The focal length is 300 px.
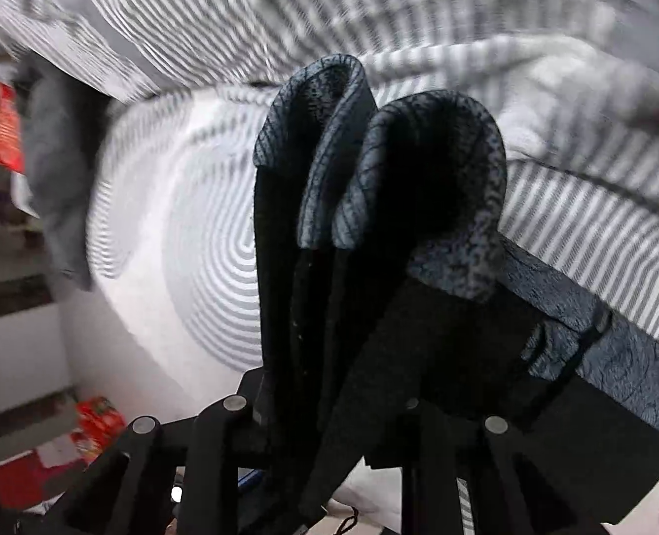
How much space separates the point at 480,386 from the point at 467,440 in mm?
207

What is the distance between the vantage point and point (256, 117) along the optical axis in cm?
31.5

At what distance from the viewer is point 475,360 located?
0.783 ft

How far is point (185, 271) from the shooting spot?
40.3cm

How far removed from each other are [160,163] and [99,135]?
0.223m

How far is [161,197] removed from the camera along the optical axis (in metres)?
0.424

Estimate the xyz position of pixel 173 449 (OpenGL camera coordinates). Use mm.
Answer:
(-43, -51, -65)

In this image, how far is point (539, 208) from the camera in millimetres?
203

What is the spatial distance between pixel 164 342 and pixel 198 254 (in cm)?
20.0

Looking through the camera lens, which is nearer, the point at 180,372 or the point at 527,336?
the point at 527,336

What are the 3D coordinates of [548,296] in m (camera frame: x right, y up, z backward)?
(0.183, -0.024, -0.205)

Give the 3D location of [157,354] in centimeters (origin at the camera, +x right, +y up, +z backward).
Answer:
(-32.1, -16.4, -48.7)

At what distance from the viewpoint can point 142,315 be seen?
1.596ft

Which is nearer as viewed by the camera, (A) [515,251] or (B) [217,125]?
(A) [515,251]

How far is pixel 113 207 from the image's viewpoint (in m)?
0.495

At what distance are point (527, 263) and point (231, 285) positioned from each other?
0.323 metres

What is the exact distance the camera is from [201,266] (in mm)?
384

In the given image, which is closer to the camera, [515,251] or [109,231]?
[515,251]

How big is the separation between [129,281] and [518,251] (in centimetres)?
61.1

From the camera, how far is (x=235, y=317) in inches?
14.32

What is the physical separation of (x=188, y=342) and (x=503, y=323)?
42.1cm

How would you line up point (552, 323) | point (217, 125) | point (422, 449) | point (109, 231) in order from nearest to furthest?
point (422, 449) < point (552, 323) < point (217, 125) < point (109, 231)

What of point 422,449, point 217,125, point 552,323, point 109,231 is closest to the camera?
point 422,449
